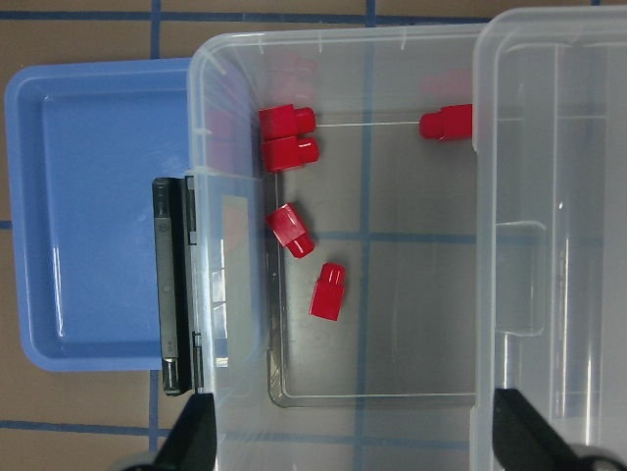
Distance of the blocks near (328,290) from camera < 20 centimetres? No
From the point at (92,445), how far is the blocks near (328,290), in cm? I'd say 33.1 centimetres.
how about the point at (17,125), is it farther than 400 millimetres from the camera Yes
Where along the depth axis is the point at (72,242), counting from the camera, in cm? 50.7 centimetres from the camera.
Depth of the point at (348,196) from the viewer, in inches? I'd say 19.5 inches.
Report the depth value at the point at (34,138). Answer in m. The point at (34,138) sits about 0.492 metres away.
